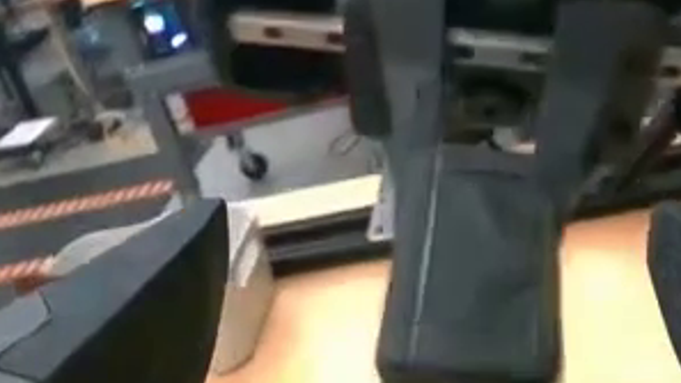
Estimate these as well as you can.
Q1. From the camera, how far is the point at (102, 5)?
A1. 2.33 meters

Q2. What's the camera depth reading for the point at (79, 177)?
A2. 3.78 meters

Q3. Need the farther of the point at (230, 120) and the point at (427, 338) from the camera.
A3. the point at (230, 120)

